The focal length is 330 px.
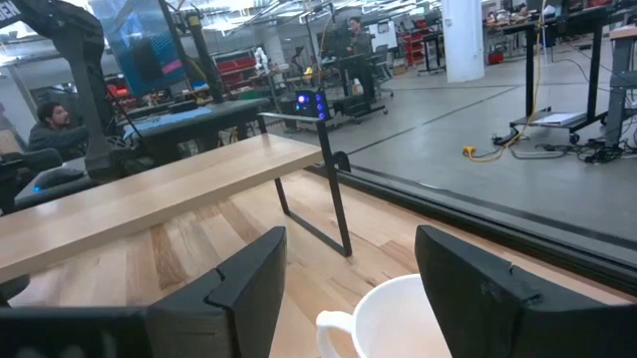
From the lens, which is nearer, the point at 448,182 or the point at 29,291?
the point at 29,291

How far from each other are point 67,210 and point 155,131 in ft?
2.74

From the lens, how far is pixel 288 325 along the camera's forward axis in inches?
12.96

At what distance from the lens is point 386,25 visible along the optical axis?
15.123 ft

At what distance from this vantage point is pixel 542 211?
1.89 meters

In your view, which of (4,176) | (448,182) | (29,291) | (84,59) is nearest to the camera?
(4,176)

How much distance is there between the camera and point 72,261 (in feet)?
1.88

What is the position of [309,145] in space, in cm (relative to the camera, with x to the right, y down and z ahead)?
(-1.1, -4.0, 39.0)

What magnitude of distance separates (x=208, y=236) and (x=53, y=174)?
0.72 m

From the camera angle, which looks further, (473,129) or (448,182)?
(473,129)

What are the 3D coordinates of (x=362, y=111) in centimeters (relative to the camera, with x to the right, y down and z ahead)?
(63.5, -96.7, 468.1)

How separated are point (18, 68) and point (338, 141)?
3108 mm

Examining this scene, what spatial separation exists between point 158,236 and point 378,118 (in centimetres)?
425.9

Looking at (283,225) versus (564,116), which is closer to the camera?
(283,225)

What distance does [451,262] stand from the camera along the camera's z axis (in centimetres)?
8.1

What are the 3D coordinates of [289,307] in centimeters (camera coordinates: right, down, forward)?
(-3.2, 14.0, 35.4)

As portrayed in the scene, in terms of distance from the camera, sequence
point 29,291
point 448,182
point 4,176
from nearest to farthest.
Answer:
1. point 4,176
2. point 29,291
3. point 448,182

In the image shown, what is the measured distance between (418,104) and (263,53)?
91.83 inches

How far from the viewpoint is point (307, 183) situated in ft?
2.25

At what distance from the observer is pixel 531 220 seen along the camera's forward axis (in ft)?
6.01

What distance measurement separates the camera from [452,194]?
2.27 m

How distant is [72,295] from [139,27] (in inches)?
30.93

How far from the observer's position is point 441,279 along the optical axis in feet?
0.28
